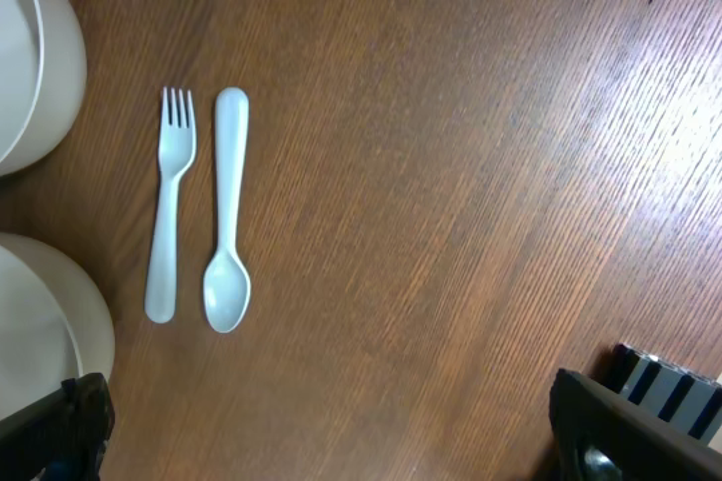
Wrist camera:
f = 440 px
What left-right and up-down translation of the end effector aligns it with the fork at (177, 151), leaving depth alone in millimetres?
left by 97 millimetres; up by 4 millimetres
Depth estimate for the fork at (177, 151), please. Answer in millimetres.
approx. 289 millimetres
